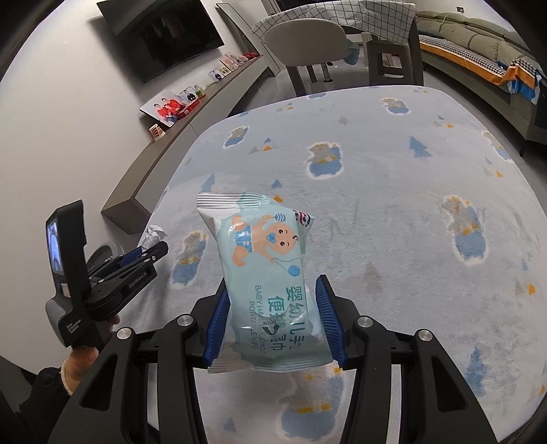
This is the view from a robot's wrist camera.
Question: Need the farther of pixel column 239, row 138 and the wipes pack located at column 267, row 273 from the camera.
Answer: My answer is pixel column 239, row 138.

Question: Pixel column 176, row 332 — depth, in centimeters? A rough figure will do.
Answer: 7 cm from the camera.

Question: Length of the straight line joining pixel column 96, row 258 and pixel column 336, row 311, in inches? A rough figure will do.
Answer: It's about 22 in.

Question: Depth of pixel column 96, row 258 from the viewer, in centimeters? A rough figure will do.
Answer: The depth is 39 cm.

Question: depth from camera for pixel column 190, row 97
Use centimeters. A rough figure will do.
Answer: Pixel column 190, row 97 sits about 117 cm away.

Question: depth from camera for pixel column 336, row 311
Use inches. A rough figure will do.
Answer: Pixel column 336, row 311 sits about 3 in away.

